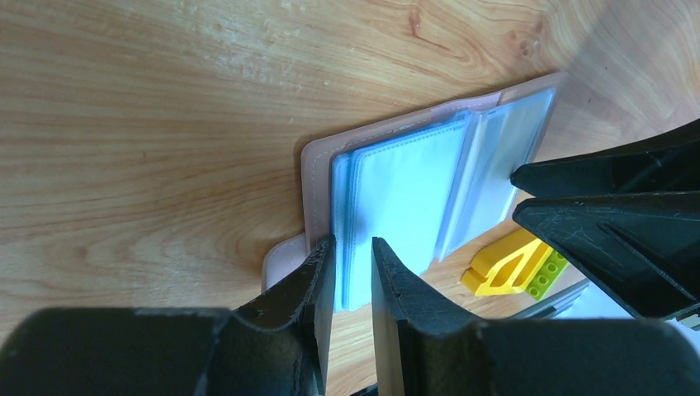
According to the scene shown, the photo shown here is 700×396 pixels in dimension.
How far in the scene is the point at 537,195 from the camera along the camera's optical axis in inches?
8.16

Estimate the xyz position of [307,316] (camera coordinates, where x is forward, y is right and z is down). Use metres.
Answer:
(0.072, -0.010, 0.023)

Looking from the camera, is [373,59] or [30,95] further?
[373,59]

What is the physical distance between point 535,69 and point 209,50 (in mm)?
158

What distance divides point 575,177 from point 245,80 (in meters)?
0.181

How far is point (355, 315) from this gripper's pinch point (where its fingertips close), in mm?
82

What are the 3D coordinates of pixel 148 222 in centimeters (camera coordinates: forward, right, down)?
(10.3, -6.1, 0.6)

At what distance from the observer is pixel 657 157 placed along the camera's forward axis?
0.579 ft

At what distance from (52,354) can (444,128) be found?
0.145 metres

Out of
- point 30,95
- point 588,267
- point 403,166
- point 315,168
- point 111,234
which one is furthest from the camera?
point 588,267

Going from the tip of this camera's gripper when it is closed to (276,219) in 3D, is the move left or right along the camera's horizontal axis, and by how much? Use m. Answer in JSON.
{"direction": "left", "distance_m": 0.028}

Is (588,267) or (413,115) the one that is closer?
(413,115)

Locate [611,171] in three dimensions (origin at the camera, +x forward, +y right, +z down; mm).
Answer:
(187, 135, -16)

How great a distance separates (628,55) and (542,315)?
485 millimetres

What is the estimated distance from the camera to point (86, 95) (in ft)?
0.257

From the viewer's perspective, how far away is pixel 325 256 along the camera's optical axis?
11.7cm

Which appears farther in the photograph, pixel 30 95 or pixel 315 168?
pixel 315 168

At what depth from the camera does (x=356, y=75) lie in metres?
0.117

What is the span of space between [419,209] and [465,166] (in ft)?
0.107

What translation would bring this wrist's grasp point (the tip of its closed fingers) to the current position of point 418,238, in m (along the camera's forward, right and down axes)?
(0.041, 0.034, 0.002)

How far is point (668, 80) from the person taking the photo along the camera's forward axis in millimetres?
311

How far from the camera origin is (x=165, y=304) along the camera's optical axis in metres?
0.124

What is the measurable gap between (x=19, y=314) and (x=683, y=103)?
1.797 feet

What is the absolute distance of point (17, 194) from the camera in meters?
0.081

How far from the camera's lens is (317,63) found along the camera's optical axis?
10.7cm

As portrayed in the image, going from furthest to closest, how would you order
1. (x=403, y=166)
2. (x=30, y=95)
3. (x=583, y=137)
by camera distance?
(x=583, y=137) > (x=403, y=166) > (x=30, y=95)

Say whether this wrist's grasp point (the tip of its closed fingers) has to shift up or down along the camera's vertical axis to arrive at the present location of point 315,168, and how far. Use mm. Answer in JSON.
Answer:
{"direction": "up", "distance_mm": 29}
